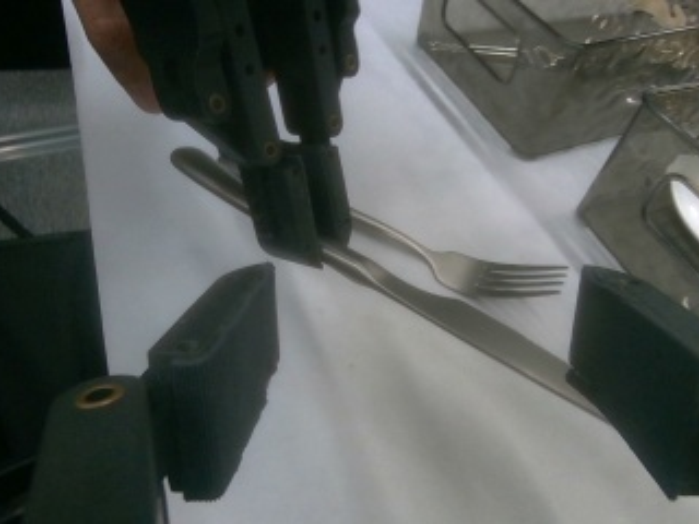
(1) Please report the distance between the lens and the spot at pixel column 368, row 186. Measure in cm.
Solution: 26.6 cm
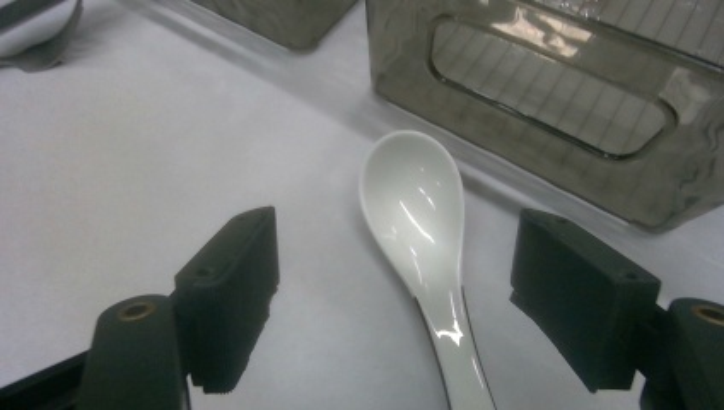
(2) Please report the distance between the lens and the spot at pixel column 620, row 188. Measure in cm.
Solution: 14.2 cm
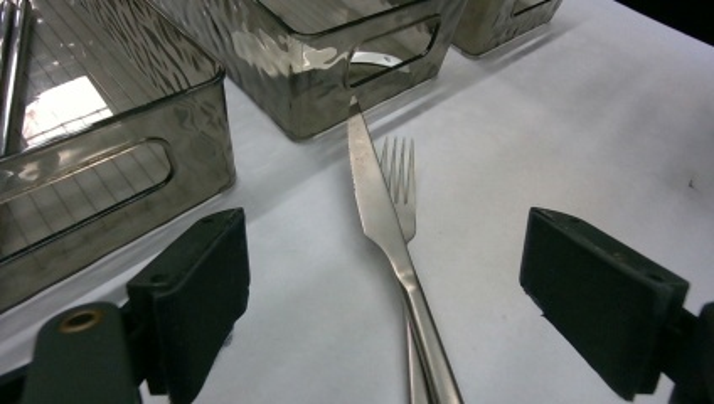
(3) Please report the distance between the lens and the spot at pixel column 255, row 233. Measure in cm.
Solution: 19.8 cm
